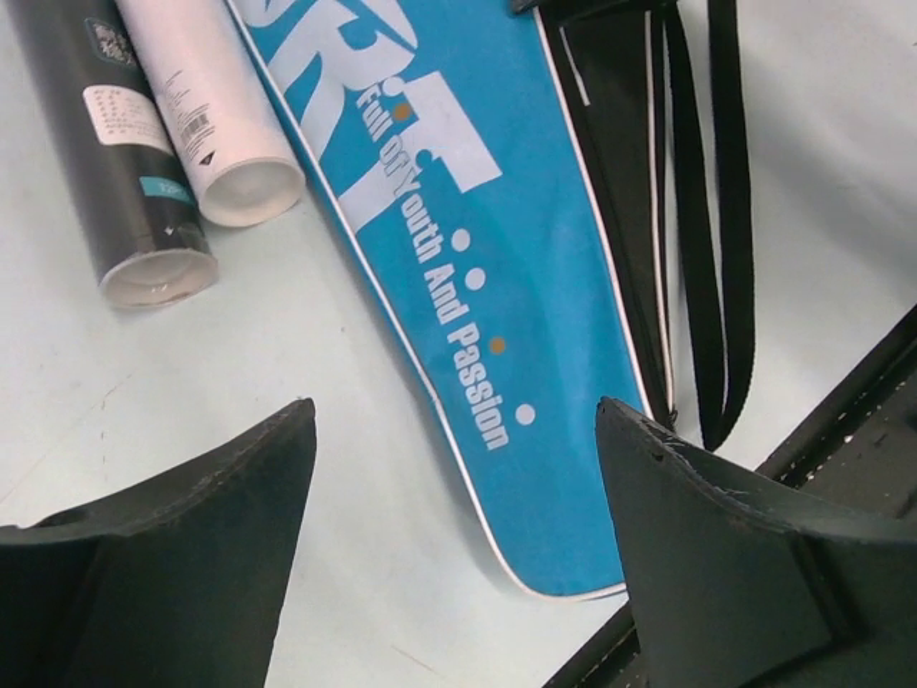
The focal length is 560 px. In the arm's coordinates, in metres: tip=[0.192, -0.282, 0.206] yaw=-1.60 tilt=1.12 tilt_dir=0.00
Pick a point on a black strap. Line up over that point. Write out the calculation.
Black strap: pixel (721, 330)
Going straight down, the gripper lands at: (471, 441)
Error right in the picture ≈ 0.153 m
Error up in the picture ≈ 0.067 m
Picture right, in the arm's axes = (cos(yaw), sin(yaw)) = (cos(-1.60), sin(-1.60)) = (-0.029, -1.000)
Picture up, in the arm's axes = (-sin(yaw), cos(yaw)) = (1.000, -0.029)
Move = error right × picture right + error up × picture up = 0.153 × (-0.029, -1.000) + 0.067 × (1.000, -0.029) = (0.063, -0.155) m
Target = tip + move = (0.192, -0.282) + (0.063, -0.155) = (0.255, -0.437) m
Length of the move = √(0.063² + (-0.155)²) = 0.167 m
Lined up before the move (within 0.02 m)? 0.167 ≥ 0.02, so no
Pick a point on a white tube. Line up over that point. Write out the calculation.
White tube: pixel (247, 178)
Going straight down, the gripper lands at: (471, 441)
Error right in the picture ≈ -0.132 m
Error up in the picture ≈ 0.154 m
Picture right, in the arm's axes = (cos(yaw), sin(yaw)) = (cos(-1.60), sin(-1.60)) = (-0.029, -1.000)
Picture up, in the arm's axes = (-sin(yaw), cos(yaw)) = (1.000, -0.029)
Move = error right × picture right + error up × picture up = -0.132 × (-0.029, -1.000) + 0.154 × (1.000, -0.029) = (0.158, 0.128) m
Target = tip + move = (0.192, -0.282) + (0.158, 0.128) = (0.350, -0.154) m
Length of the move = √(0.158² + 0.128²) = 0.203 m
Lined up before the move (within 0.02 m)? 0.203 ≥ 0.02, so no
